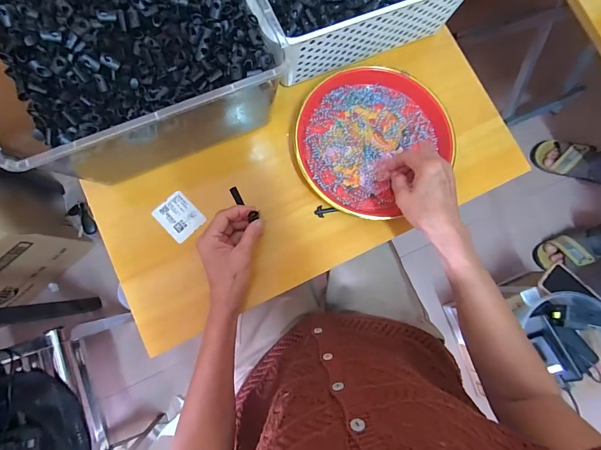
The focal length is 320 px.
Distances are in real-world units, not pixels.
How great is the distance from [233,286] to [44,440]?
0.492 m

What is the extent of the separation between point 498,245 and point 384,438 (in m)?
0.949

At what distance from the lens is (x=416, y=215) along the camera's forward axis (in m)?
0.362

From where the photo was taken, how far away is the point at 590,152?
39.53 inches

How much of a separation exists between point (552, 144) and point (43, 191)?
57.89 inches

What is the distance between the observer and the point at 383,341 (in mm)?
415

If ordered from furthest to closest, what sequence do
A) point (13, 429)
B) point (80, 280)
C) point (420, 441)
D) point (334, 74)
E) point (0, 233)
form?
point (80, 280) → point (0, 233) → point (13, 429) → point (334, 74) → point (420, 441)

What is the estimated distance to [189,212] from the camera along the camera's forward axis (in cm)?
43.8

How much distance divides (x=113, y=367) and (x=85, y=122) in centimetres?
84.1

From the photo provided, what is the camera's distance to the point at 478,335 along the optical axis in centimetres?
35.8

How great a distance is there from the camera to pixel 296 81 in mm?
461

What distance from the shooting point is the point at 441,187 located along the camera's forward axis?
0.351 m

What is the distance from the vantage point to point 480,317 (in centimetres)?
35.2

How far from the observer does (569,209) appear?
1.021 meters

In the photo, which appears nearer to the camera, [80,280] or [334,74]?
[334,74]

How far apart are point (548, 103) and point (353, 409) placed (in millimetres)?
1256

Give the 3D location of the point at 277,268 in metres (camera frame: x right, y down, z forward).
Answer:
(-0.033, 0.060, 0.446)

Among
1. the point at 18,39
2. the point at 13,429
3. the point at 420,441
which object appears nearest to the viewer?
the point at 420,441

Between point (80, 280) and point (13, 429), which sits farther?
point (80, 280)

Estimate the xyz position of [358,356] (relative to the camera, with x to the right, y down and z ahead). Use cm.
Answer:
(6.6, 15.0, 36.5)

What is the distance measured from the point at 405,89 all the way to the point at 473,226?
0.693 meters

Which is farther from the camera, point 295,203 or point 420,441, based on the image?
point 295,203

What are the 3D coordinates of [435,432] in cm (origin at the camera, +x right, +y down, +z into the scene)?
(9.8, 15.1, 23.2)
